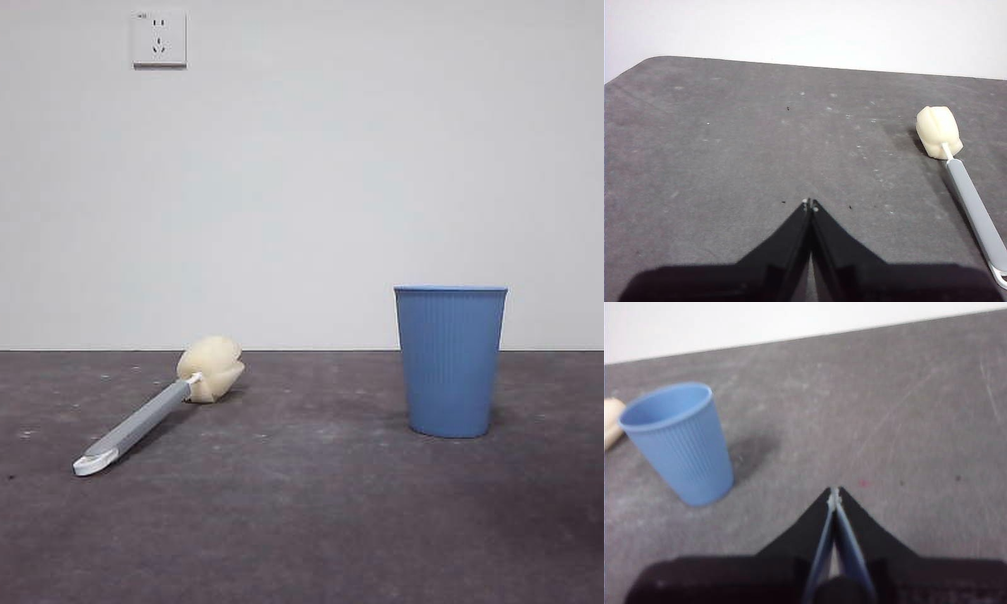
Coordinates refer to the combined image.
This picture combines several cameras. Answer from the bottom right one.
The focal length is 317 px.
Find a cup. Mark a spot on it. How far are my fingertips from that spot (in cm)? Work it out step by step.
Where the fingertips would meet: at (835, 495), depth ≈ 13.4 cm
Cup: at (679, 442), depth ≈ 25.7 cm
Ahead = object depth − fingertip depth = 25.7 − 13.4 = 12.3 cm
Right of the fingertips ≈ -12.5 cm
Down from the fingertips ≈ -1.9 cm
Distance = √(ahead² + right² + down²) = √(12.3² + (-12.5)² + (-1.9)²) = 17.6 cm
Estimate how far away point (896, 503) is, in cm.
28.8
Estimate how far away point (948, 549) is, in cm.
24.3
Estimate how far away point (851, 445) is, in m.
0.37
